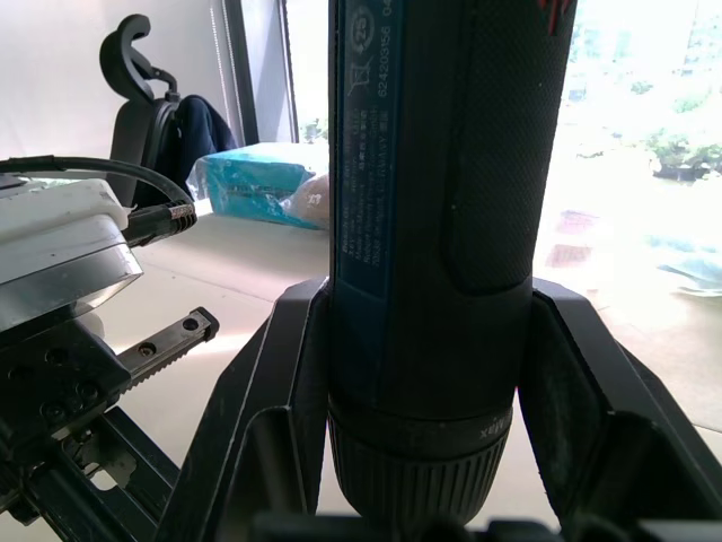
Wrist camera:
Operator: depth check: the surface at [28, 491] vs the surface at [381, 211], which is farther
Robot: the surface at [28, 491]
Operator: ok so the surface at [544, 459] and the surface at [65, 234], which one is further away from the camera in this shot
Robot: the surface at [65, 234]
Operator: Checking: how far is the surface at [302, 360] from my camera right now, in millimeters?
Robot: 65 millimetres
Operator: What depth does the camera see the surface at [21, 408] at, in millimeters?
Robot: 119 millimetres
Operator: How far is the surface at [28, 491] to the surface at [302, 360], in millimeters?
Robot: 114 millimetres
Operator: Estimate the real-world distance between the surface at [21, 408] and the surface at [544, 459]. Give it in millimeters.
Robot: 131 millimetres
